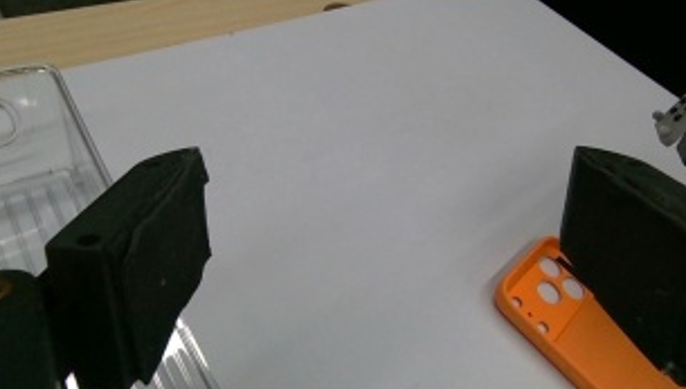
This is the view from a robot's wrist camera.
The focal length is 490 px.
Q: Let me check the distance from the spot at pixel column 365, row 340 to the orange case @ column 599, row 356.
A: Approx. 14.3 centimetres.
Q: depth of the spot at pixel column 635, row 131
A: Approx. 45.3 centimetres.
Q: If you measured straight from the spot at pixel column 635, row 131 to the spot at pixel column 325, row 248 with a ruler, what would you get?
A: Approx. 34.2 centimetres.
